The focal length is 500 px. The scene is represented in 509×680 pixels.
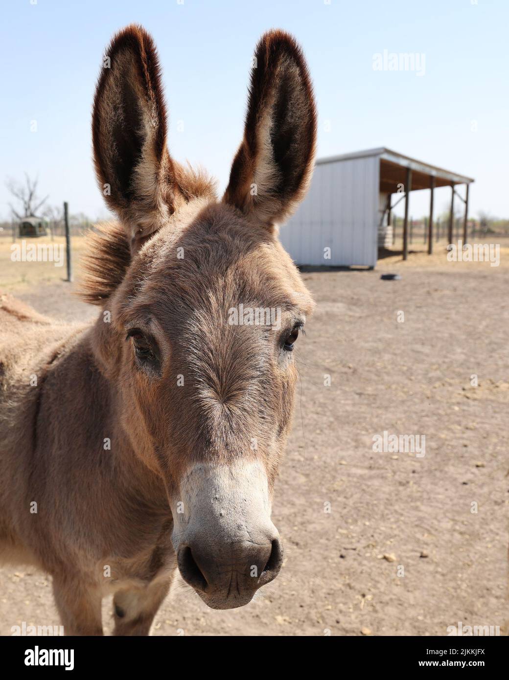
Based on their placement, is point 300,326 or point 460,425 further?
point 460,425

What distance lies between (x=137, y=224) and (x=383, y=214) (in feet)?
108

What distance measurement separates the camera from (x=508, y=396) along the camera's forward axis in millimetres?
7379

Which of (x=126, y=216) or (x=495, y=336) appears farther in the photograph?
(x=495, y=336)

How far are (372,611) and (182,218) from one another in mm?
3075

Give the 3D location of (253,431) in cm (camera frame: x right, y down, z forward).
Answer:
(0, 32, 174)

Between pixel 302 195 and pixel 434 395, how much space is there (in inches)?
225

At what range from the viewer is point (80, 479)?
2.54 meters

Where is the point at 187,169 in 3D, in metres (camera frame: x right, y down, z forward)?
(-0.36, -0.90, 2.63)

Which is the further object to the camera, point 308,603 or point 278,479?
point 278,479

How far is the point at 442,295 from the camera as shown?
50.9 feet

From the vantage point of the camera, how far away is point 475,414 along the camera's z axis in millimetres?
6816

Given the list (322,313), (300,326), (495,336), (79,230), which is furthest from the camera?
(322,313)

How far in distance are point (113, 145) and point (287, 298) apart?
1.14 m

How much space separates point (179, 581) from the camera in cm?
210

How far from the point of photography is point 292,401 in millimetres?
2182

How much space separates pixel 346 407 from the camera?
23.3 feet

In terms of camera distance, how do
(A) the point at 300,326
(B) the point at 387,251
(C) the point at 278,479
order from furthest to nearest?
(B) the point at 387,251, (C) the point at 278,479, (A) the point at 300,326

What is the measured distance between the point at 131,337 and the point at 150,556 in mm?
1175

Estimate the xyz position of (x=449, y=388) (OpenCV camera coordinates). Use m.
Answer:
(3.04, 0.75, 7.76)

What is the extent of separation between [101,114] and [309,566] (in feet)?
11.8

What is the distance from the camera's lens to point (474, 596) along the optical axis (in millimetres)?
3693

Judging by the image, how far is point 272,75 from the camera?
2.25 meters
